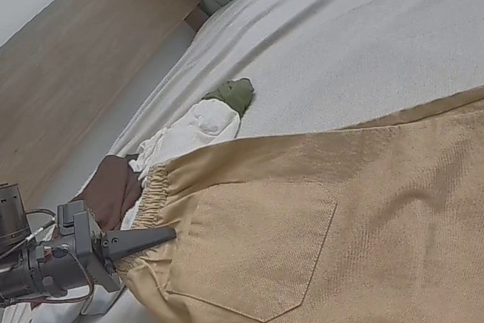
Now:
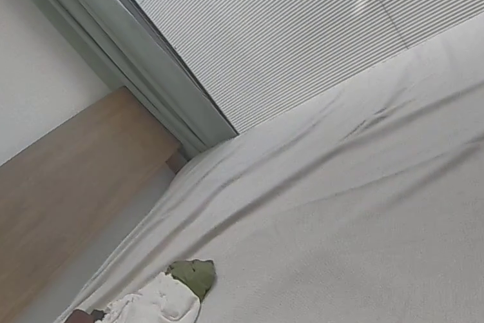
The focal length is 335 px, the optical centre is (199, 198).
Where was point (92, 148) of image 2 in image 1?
[108, 8]
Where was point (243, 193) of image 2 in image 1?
[276, 22]
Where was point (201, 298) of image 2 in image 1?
[240, 113]
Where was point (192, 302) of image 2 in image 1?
[231, 116]
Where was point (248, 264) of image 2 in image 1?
[290, 73]
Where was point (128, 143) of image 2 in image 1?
[145, 1]
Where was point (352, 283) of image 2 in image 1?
[410, 60]
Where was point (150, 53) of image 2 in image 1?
out of view
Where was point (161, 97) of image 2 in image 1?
out of view
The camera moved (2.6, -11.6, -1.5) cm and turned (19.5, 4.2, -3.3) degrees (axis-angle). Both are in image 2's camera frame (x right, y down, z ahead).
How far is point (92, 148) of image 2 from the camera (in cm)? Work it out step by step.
In image 1: (108, 8)
Lens distortion: too large to triangulate
Estimated depth ≈ 127.2 cm
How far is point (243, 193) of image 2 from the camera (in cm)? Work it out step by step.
In image 1: (276, 22)
Lens distortion: too large to triangulate
Estimated depth ≈ 79.5 cm
